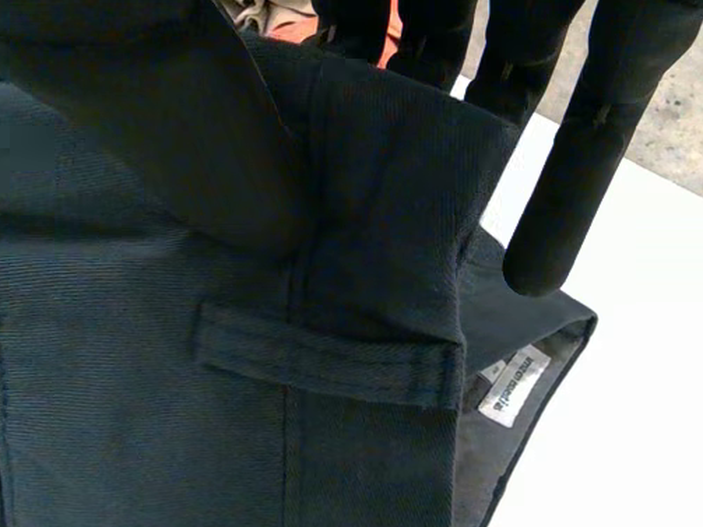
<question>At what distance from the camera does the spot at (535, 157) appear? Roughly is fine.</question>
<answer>23 inches from the camera.</answer>
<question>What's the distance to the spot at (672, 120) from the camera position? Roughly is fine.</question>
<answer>Roughly 24 inches.</answer>
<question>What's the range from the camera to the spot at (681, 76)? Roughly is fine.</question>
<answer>Approximately 23 inches.</answer>
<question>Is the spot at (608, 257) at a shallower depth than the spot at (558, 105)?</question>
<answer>yep</answer>
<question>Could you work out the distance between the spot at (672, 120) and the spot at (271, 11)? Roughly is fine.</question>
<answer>I get 18 inches.</answer>
